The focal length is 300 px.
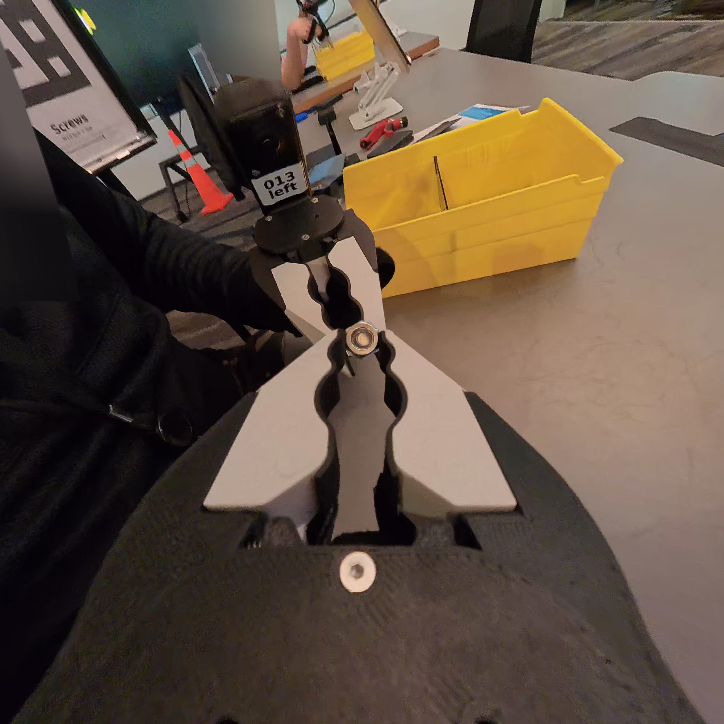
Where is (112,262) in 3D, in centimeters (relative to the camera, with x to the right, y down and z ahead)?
(-28.1, -11.2, 34.1)

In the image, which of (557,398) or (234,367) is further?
(234,367)

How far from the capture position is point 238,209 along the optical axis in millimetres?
3025

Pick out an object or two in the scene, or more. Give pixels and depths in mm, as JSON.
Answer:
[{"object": "yellow bin", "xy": [478, 219], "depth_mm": 305}, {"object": "nut", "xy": [361, 339], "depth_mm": 151}]

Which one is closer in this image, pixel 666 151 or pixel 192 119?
pixel 666 151

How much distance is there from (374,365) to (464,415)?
0.257 meters

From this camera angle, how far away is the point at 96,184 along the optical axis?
1.050 feet

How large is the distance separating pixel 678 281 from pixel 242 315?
0.454m

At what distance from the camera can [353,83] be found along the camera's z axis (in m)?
1.438

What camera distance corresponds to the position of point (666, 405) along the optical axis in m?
0.228

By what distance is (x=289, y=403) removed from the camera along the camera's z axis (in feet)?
0.295

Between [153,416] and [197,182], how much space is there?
376.0 centimetres

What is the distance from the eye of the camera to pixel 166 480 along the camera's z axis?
0.222 ft

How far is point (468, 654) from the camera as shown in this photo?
0.041 metres

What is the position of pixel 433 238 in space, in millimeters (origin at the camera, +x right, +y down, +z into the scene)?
(77, -132, 325)

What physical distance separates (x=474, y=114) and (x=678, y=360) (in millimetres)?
791

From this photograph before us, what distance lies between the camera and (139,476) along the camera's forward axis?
8.09 inches

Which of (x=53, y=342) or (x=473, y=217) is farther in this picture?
(x=473, y=217)
